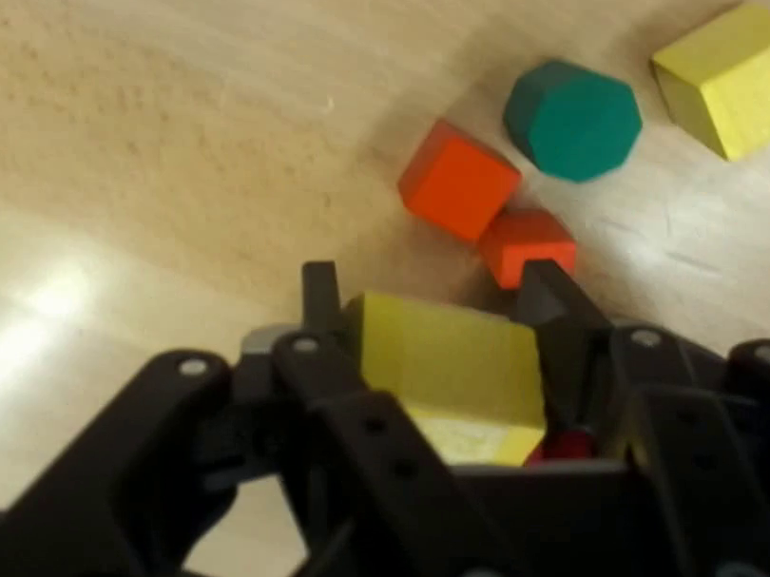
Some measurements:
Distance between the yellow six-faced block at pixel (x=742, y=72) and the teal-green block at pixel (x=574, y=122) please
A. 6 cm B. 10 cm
A
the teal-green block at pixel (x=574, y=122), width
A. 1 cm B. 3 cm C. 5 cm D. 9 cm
C
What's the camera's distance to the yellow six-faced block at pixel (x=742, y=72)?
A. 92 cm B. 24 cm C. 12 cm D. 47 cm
B
